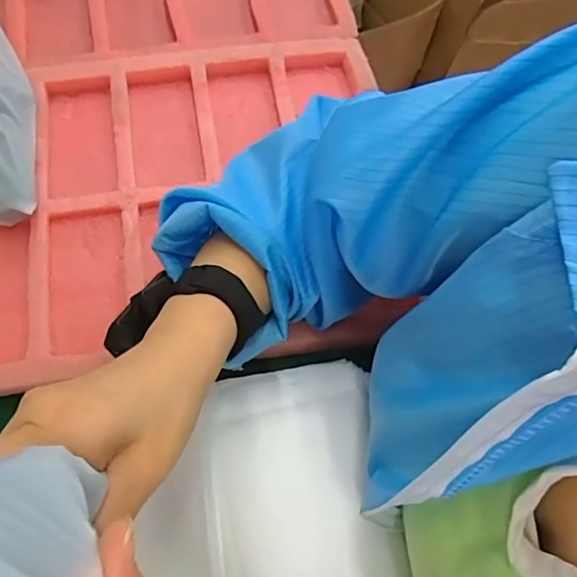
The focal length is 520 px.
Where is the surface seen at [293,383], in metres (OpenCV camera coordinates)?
(0.002, 0.076, 0.405)

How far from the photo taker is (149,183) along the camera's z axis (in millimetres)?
486

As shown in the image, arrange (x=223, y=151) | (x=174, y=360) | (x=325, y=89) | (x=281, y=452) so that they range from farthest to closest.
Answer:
1. (x=325, y=89)
2. (x=223, y=151)
3. (x=281, y=452)
4. (x=174, y=360)

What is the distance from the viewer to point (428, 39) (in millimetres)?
1129

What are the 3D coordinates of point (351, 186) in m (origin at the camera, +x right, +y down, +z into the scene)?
(0.031, -0.052, 0.283)

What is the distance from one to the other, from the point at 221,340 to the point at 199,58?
1.233 feet

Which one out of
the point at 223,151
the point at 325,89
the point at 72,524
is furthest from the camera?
the point at 325,89

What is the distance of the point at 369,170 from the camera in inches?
10.98

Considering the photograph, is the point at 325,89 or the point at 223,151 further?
the point at 325,89

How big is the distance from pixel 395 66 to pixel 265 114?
0.703 m

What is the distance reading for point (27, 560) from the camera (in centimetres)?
14.1

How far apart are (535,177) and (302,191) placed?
154 mm

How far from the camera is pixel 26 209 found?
42.6 cm

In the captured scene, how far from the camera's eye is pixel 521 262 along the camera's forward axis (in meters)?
0.235

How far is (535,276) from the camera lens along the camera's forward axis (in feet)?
0.765

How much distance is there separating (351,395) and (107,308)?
21.5 centimetres

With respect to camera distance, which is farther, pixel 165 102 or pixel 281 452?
pixel 165 102

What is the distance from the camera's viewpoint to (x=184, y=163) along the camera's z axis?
1.651 ft

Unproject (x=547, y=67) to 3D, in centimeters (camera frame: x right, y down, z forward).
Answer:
(11.4, -9.7, 26.0)

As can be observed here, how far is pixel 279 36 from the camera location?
60.3 centimetres

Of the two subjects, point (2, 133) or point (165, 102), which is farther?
point (165, 102)

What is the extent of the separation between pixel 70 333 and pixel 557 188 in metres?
0.354
